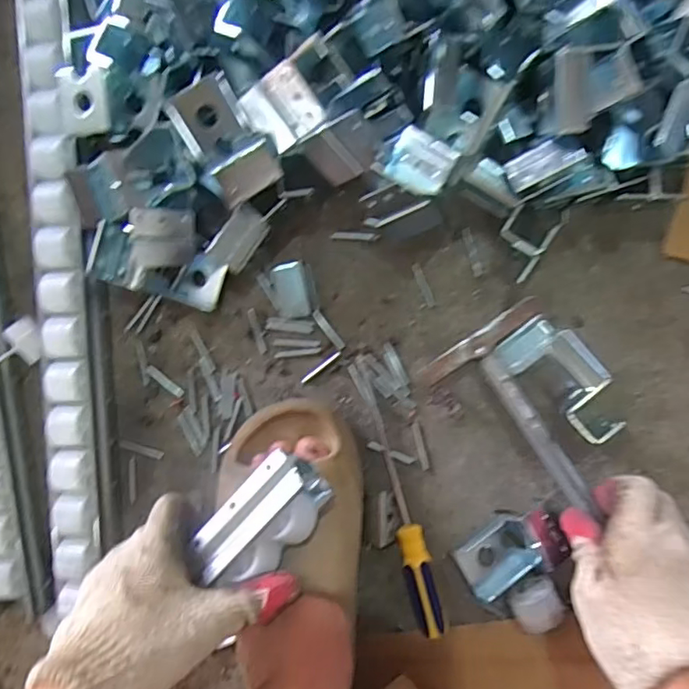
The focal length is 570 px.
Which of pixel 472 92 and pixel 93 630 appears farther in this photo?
pixel 472 92

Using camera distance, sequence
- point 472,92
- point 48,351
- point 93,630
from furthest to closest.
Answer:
1. point 48,351
2. point 472,92
3. point 93,630

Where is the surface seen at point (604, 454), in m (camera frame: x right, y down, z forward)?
(0.204, 0.086, 0.444)

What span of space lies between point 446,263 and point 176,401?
25.3cm

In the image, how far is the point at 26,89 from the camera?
447mm

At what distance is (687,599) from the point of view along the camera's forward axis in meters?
0.332

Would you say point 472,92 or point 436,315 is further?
point 436,315

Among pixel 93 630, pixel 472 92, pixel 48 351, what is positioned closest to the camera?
pixel 93 630

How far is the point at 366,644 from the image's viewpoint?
463 millimetres

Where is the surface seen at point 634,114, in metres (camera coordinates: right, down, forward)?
(0.200, -0.158, 0.390)

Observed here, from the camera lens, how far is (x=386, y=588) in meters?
0.468

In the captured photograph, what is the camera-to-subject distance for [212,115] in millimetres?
414

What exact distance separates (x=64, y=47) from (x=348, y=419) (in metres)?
0.365

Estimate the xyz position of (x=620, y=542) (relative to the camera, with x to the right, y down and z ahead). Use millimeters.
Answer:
(173, 124, 355)

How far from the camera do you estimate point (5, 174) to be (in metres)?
0.501

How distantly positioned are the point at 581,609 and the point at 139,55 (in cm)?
49.6

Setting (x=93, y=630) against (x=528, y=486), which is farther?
(x=528, y=486)

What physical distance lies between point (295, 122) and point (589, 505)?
34.2 cm

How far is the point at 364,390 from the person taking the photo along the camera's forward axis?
45.7cm

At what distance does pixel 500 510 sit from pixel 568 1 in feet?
1.172

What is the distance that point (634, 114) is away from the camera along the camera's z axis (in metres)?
0.390

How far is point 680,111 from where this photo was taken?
0.352 meters

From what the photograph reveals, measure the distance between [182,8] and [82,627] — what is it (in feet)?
1.314
